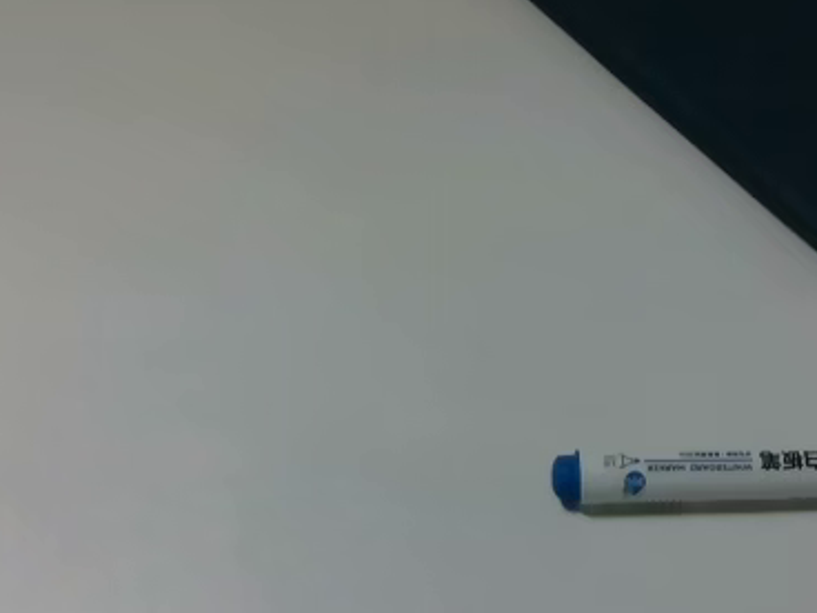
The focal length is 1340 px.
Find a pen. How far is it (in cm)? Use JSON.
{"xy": [804, 476], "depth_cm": 38.2}
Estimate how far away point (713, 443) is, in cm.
40.4
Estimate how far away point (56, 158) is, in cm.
46.8
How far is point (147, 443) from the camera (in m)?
0.404
